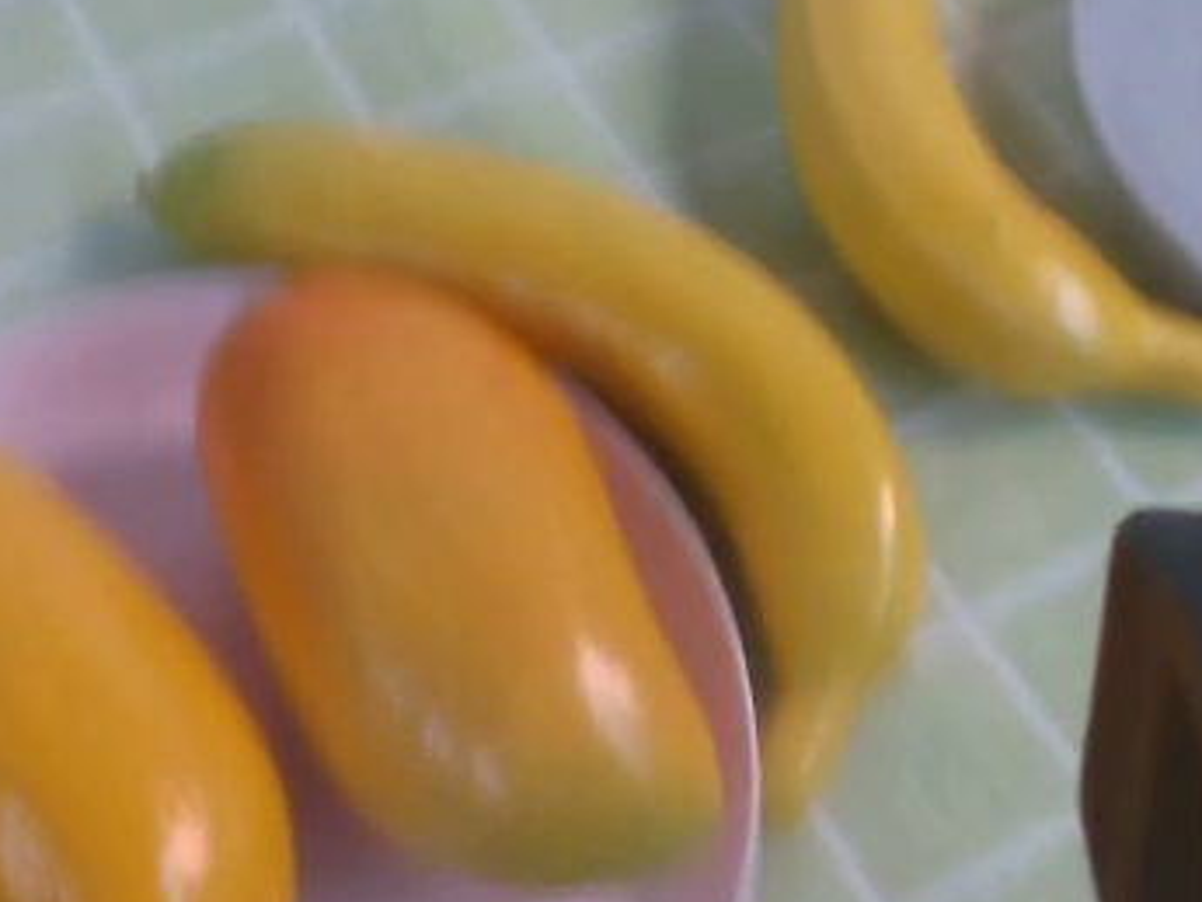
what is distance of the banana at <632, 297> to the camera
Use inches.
15.7 in
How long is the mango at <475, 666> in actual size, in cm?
11.6 cm
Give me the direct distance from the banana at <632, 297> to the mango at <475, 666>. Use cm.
9.4 cm
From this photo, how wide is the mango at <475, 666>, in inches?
2.5 in
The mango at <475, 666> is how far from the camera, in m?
0.329 m
